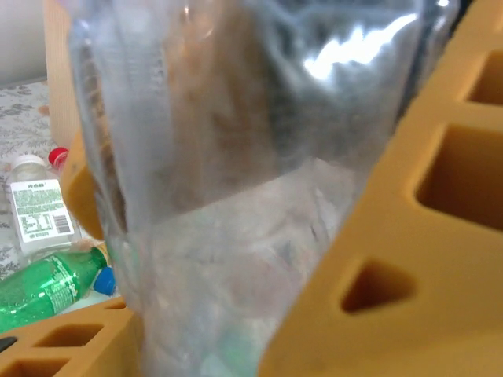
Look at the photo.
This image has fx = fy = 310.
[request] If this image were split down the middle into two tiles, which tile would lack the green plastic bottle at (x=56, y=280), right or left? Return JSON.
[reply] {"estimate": "right"}
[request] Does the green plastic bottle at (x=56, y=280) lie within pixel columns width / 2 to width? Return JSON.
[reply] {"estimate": "no"}
